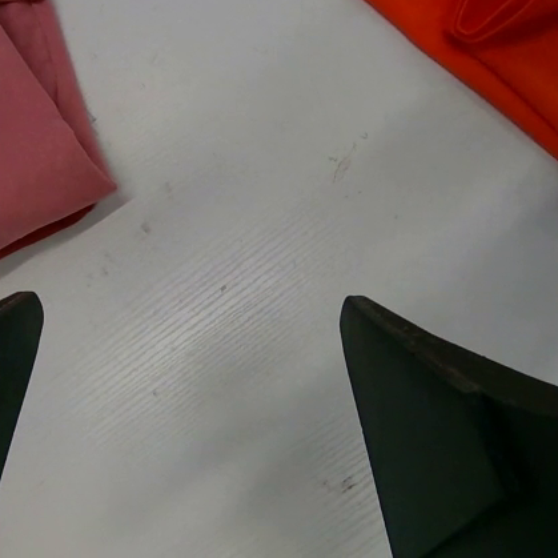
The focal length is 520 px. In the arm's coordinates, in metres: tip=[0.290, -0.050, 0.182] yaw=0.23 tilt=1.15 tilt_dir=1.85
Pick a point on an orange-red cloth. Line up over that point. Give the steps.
Orange-red cloth: at (524, 4)
Spot straight below the gripper: (230, 347)
Offset right in the picture ≈ 0.171 m
Offset up in the picture ≈ 0.188 m
Picture right, in the arm's axes = (cos(yaw), sin(yaw)) = (cos(0.23), sin(0.23)) = (0.974, 0.228)
Picture up, in the arm's axes = (-sin(yaw), cos(yaw)) = (-0.228, 0.974)
Move = offset right · picture right + offset up · picture up = 0.171 · (0.974, 0.228) + 0.188 · (-0.228, 0.974) = (0.124, 0.222) m
New position = tip + move = (0.290, -0.050) + (0.124, 0.222) = (0.414, 0.172) m
Length of the move = √(0.124² + 0.222²) = 0.254 m
Lined up before the move (within 0.02 m)? 0.254 ≥ 0.02, so no
